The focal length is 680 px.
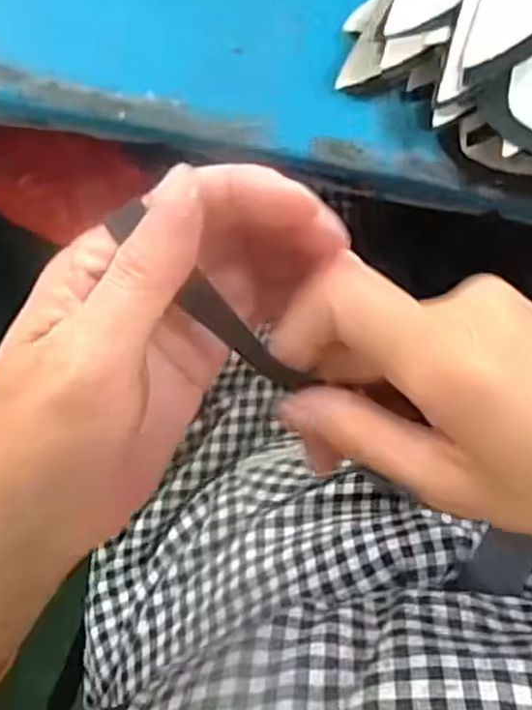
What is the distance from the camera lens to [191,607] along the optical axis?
0.346 meters

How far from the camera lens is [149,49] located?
33.5cm

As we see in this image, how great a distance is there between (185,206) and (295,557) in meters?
0.202

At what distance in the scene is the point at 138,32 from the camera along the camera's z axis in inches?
13.24

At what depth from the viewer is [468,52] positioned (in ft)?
0.913

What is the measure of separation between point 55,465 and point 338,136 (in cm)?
22.0

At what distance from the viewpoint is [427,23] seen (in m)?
0.282

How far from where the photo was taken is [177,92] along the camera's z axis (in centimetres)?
33.4

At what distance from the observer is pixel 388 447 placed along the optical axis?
20.3 cm

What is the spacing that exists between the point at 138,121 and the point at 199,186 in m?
0.182

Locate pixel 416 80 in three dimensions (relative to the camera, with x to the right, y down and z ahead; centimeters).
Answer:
(7.4, -13.6, 31.6)

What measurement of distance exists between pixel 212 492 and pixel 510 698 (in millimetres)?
217

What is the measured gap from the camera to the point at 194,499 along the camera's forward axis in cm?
39.8

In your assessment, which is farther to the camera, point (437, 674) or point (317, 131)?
point (317, 131)

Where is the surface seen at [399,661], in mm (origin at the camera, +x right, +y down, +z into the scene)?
(42, 93, 219)

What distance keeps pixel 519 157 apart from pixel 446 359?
16.5 centimetres

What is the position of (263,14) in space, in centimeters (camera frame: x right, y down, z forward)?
(-0.1, -17.8, 33.3)

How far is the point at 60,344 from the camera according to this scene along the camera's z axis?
0.595 feet

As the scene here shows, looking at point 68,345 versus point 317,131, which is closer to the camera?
point 68,345

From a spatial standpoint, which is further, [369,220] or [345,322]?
[369,220]

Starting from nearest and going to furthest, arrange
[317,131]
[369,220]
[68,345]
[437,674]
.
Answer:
[68,345] < [437,674] < [317,131] < [369,220]

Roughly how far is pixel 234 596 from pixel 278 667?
9.6 centimetres

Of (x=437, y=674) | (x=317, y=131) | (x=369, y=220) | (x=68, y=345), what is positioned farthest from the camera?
(x=369, y=220)
